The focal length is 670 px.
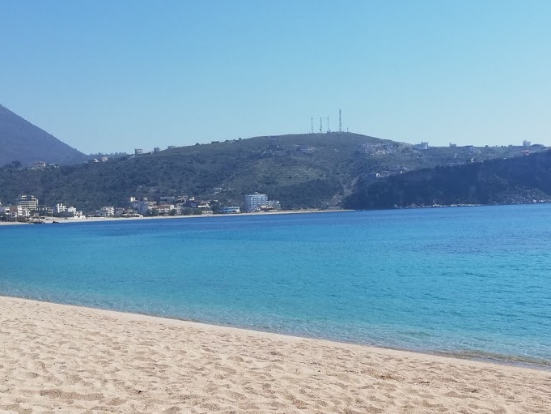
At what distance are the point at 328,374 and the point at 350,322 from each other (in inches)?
389

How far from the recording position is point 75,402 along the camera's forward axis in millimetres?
7214

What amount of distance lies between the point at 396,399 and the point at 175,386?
260 cm

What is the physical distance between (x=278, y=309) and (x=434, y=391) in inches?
527

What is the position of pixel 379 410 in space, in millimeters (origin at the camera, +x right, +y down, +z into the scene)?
(1105, 2175, 7341)

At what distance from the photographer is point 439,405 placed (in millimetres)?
7676

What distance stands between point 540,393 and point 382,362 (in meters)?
2.58

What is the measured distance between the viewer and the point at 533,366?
13.0 meters

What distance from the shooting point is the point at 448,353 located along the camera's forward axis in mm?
14209

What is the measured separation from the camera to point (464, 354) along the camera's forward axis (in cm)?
1412

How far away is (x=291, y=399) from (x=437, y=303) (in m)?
15.7

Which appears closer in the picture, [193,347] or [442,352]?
[193,347]

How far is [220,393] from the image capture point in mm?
7835

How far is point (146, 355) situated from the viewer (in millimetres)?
10077

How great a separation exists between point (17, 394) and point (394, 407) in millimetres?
4169

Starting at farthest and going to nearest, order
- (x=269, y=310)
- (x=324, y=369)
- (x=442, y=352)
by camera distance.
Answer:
(x=269, y=310)
(x=442, y=352)
(x=324, y=369)

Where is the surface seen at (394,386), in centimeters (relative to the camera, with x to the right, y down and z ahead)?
(149, 225, 862)

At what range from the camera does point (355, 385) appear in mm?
8551

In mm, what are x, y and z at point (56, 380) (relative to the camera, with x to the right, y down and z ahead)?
(-2674, 2097, 8147)

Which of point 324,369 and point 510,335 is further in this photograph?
point 510,335

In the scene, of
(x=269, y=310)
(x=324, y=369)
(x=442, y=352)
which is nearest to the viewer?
(x=324, y=369)

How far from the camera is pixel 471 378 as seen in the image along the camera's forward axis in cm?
967

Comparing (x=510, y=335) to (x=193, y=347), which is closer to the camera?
(x=193, y=347)
